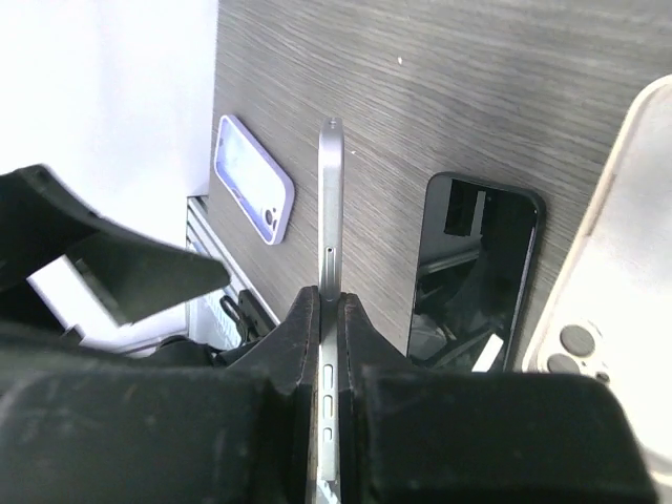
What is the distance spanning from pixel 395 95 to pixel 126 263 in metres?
0.188

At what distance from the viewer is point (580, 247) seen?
18.5cm

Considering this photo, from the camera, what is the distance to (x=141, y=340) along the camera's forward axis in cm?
71.6

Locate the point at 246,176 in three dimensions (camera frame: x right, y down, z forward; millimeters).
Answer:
(-99, -80, 443)

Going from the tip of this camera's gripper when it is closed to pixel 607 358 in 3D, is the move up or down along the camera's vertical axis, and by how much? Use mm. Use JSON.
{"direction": "down", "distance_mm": 30}

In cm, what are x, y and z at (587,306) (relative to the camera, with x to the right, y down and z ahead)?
(11.5, 2.5, 18.7)

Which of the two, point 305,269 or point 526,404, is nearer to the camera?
point 526,404

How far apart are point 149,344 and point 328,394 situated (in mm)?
679

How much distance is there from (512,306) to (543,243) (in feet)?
0.117

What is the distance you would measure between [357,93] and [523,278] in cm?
16.8

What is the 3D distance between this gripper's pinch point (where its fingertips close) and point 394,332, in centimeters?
16.3

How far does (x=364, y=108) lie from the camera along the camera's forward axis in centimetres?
28.3

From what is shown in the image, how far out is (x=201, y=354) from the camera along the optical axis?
39.0 centimetres

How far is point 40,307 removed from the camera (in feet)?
0.725

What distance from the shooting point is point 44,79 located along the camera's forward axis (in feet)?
1.484

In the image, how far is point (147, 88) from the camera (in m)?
0.518

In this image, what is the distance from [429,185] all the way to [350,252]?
0.105 metres

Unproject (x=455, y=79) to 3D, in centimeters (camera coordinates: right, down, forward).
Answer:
(6.4, -9.3, 22.2)

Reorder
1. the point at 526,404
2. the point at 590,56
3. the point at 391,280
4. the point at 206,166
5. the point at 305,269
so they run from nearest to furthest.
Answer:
the point at 526,404 < the point at 590,56 < the point at 391,280 < the point at 305,269 < the point at 206,166

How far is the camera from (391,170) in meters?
0.274

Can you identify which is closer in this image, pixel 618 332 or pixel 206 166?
pixel 618 332

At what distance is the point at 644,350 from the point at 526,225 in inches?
2.80

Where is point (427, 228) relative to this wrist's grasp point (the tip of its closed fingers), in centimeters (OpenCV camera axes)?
(5.7, -3.2, 9.7)

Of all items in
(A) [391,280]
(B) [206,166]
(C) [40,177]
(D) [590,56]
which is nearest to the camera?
(D) [590,56]

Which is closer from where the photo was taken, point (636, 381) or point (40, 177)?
point (636, 381)

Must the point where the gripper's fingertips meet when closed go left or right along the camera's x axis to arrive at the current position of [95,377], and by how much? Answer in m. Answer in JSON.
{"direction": "left", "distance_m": 0.017}

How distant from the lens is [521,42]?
0.190 m
